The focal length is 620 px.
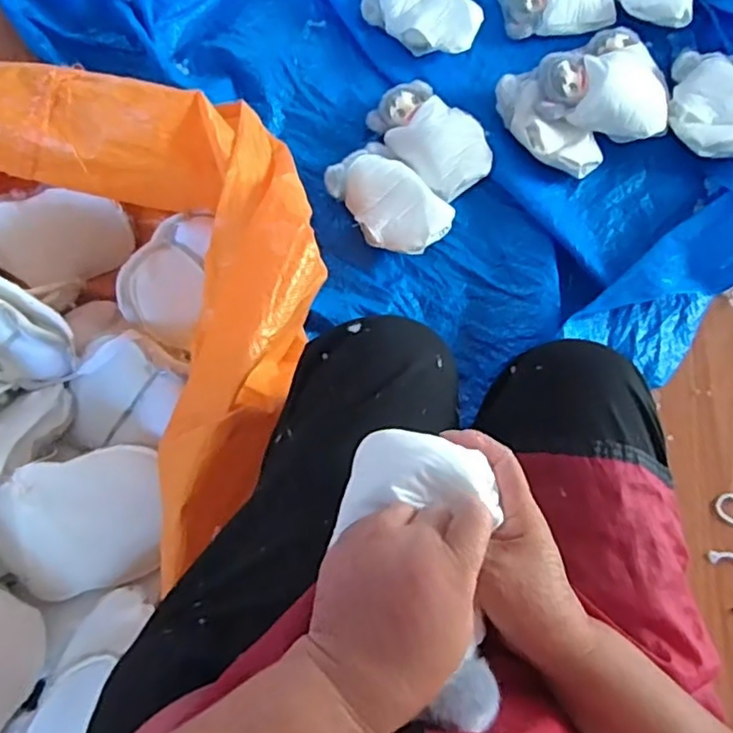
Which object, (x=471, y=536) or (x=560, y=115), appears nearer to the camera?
(x=471, y=536)

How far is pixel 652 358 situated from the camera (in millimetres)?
785

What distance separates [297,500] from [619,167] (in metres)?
0.72

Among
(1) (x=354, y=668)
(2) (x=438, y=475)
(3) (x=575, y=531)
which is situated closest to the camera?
(1) (x=354, y=668)

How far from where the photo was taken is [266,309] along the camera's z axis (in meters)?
0.59

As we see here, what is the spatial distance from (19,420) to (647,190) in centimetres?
87.2

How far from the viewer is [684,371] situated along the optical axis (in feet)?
2.75

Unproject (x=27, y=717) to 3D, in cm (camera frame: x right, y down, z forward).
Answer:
(-28.7, 29.7, 57.1)

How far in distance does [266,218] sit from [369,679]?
0.46 meters

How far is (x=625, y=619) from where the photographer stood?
1.364ft

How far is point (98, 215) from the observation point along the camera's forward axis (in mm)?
823

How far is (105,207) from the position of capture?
823 mm

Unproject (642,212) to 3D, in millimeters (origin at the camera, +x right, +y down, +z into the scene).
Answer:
(412, -230, 889)

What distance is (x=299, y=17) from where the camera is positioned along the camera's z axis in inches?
38.35

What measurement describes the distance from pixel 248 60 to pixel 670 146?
0.65 m

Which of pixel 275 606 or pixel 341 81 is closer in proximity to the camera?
pixel 275 606

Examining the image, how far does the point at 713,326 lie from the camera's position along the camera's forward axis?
2.809ft

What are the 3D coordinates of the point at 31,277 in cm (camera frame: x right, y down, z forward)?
(-44.6, -12.1, 84.9)

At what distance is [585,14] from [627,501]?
2.719 feet

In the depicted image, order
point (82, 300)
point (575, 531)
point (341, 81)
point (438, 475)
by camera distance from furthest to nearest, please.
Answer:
1. point (341, 81)
2. point (82, 300)
3. point (575, 531)
4. point (438, 475)

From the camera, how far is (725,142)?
0.84m

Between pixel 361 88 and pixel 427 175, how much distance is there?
0.21 metres

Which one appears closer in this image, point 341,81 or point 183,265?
point 183,265
